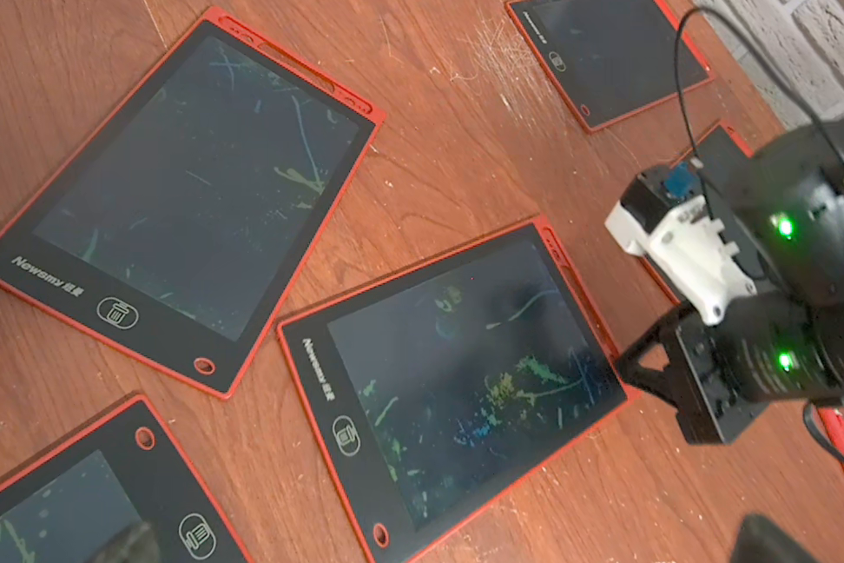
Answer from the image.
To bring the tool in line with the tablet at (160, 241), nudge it left.
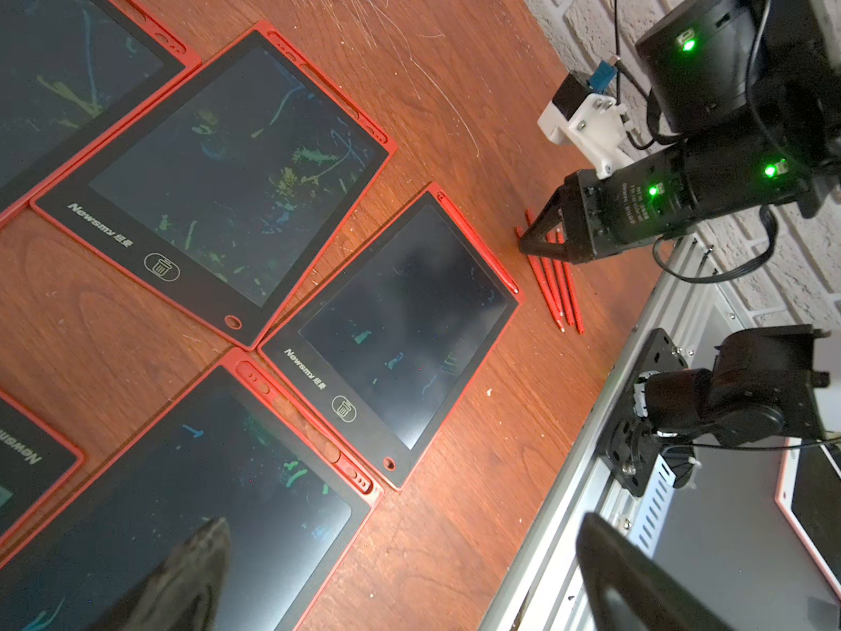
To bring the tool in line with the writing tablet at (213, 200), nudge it left.
